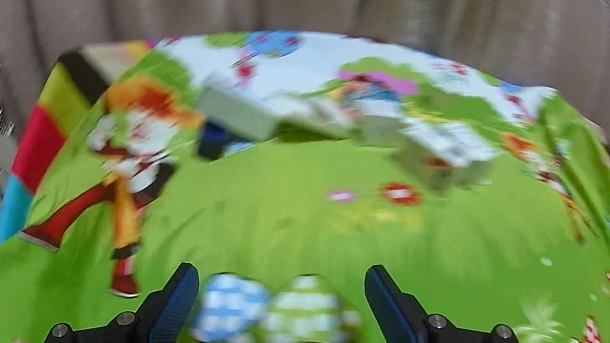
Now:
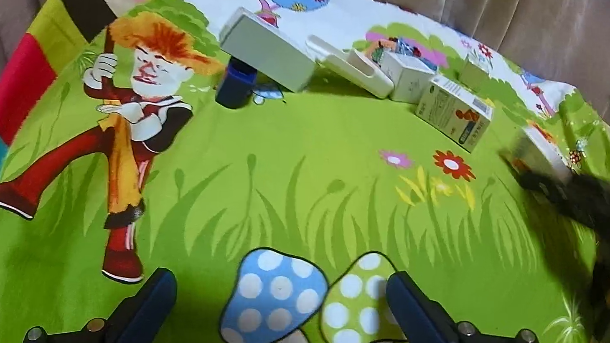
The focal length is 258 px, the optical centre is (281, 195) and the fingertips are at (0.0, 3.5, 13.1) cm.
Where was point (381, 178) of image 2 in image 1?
[327, 213]
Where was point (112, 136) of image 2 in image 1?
[115, 188]
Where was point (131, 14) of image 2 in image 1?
[124, 79]
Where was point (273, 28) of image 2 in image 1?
[238, 92]
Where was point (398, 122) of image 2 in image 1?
[351, 160]
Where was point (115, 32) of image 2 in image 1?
[111, 98]
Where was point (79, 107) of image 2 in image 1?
[87, 163]
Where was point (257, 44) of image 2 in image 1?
[225, 109]
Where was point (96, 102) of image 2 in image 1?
[100, 159]
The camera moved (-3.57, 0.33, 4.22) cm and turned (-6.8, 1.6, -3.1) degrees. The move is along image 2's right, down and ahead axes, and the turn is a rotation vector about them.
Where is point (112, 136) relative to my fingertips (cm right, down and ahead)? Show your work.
Match in image 1: (115, 188)
Lens distortion: too large to triangulate
Estimated depth ≈ 14.4 cm
Right of the camera ≈ -11.4 cm
Down from the camera ≈ -4.0 cm
Offset = (right, down, depth) - fingertips = (-11.4, -4.0, 14.4) - (0.0, 3.5, 13.1) = (-11.4, -7.5, 1.3) cm
Between the fingers? no
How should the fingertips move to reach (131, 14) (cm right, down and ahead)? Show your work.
Match in image 1: (124, 79)
Lens distortion: too large to triangulate
Estimated depth ≈ 17.6 cm
Right of the camera ≈ -14.8 cm
Down from the camera ≈ -17.9 cm
Offset = (right, down, depth) - fingertips = (-14.8, -17.9, 17.6) - (0.0, 3.5, 13.1) = (-14.8, -21.4, 4.5) cm
Between the fingers? no
